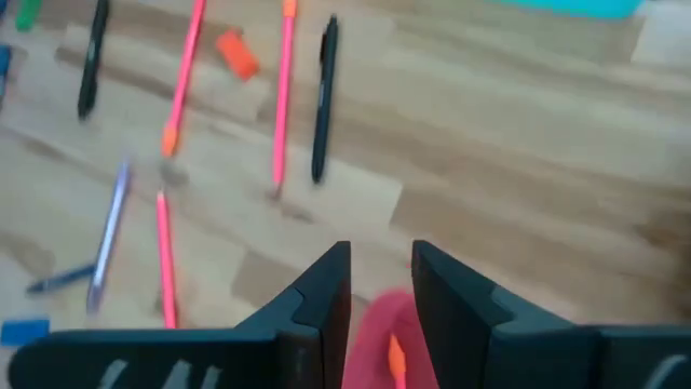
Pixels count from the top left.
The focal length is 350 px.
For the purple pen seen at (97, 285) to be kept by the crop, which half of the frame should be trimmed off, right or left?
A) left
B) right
B)
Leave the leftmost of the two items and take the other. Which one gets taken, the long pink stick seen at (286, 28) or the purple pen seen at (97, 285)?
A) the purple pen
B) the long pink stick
B)
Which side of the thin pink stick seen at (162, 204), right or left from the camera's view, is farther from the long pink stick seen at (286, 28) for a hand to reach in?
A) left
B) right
A)
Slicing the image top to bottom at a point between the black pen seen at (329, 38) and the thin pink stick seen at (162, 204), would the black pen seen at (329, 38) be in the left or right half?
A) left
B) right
B)
